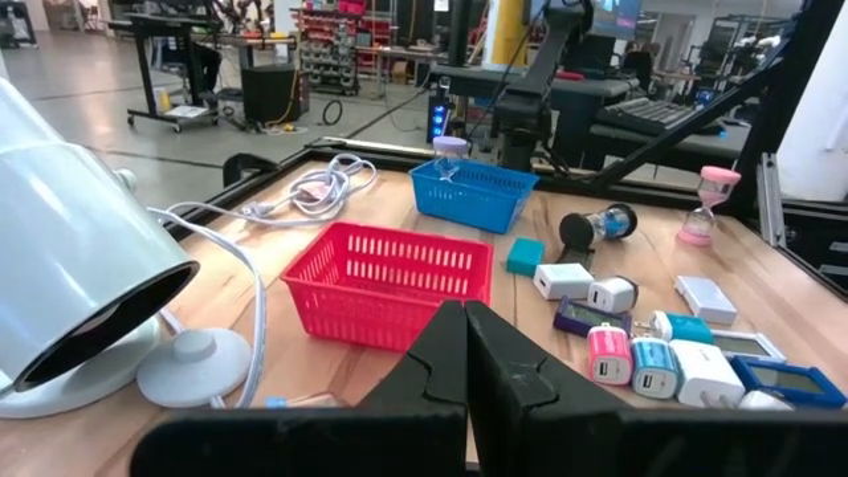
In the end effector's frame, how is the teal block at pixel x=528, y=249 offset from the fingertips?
0.101 meters to the right, 0.116 meters down, 0.353 meters forward
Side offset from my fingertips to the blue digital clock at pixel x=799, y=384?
0.269 meters to the right
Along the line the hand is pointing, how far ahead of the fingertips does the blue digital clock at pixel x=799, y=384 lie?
approximately 0.168 meters
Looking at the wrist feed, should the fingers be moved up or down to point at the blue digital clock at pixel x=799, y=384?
down
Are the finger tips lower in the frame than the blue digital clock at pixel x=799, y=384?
no
